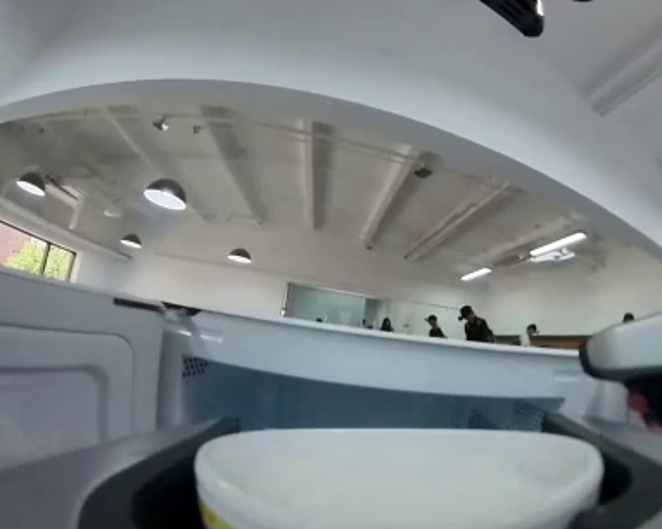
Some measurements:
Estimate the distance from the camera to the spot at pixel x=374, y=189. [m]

4.72 m

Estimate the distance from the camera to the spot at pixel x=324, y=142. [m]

3.84 m

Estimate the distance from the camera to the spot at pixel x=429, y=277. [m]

6.21 m

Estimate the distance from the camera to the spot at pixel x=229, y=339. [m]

0.17 m

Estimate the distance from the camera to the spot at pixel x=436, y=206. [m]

4.61 m

